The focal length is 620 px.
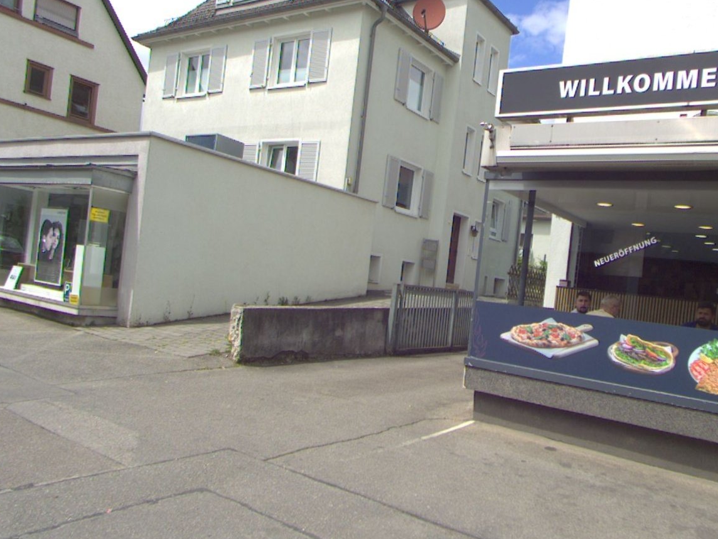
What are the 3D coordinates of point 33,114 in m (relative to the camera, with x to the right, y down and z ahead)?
(-11.72, -5.40, 24.22)

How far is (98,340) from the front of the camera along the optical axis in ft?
31.5

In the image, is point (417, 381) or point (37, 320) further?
point (37, 320)

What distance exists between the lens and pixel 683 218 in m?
7.43

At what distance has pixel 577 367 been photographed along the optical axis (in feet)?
19.2

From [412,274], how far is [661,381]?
43.5ft

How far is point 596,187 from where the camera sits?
19.3 feet

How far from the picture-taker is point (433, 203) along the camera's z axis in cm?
1888

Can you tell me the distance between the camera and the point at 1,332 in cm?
959

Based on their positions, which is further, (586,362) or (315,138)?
(315,138)

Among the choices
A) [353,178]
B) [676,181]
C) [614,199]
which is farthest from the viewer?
[353,178]

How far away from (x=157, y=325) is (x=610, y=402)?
7.85 metres

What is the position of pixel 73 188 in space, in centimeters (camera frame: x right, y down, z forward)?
(-465, -127, 1086)

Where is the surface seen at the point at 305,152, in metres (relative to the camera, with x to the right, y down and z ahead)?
(-1.36, -2.94, 16.63)

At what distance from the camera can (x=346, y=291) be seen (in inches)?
580

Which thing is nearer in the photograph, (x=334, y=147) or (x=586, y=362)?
(x=586, y=362)

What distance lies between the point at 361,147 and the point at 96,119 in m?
14.7

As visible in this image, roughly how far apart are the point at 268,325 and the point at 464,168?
1212 centimetres

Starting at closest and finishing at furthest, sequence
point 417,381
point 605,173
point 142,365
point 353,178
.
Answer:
point 605,173, point 142,365, point 417,381, point 353,178

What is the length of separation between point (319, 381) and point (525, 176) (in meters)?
3.82

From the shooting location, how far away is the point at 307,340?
971 centimetres

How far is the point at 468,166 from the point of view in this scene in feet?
64.5

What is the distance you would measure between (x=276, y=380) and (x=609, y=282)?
208 inches
